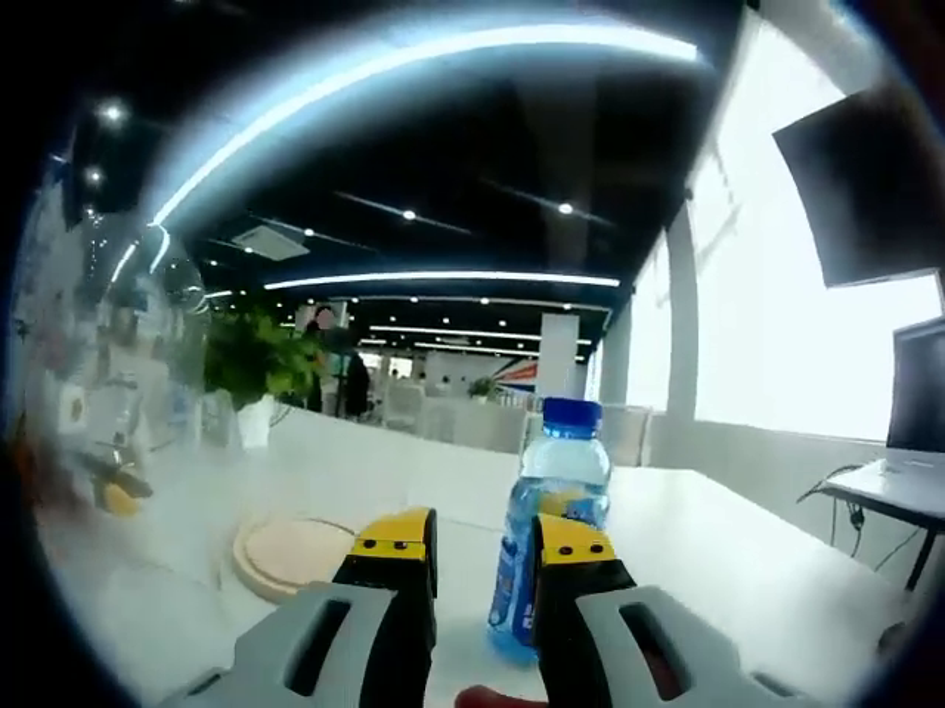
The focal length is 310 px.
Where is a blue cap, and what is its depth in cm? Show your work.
Pixel: (563, 412)
Edges: (544, 410), (600, 416)
Size in the image = √((600 − 544)² + (416 − 410)²) = 56 px
Real size ≈ 3.6 cm
Depth = focal length × real size ÷ size in the image = 310 × 3.6 ÷ 56 = 19.9 cm
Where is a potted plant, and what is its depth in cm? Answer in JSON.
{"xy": [483, 387], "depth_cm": 403.9}
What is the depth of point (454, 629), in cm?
19.1
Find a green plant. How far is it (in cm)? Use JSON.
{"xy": [257, 357], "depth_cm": 50.6}
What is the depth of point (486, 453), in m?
1.018
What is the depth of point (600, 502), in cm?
17.0
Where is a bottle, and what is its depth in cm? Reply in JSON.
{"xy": [566, 465], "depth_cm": 17.5}
